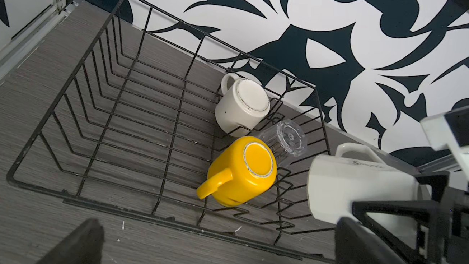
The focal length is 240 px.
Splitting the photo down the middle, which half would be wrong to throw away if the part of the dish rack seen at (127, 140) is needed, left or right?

left

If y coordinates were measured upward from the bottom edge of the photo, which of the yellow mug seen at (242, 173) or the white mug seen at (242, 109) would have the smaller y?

the yellow mug

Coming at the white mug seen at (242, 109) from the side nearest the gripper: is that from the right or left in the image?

left

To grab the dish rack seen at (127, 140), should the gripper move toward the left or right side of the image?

left

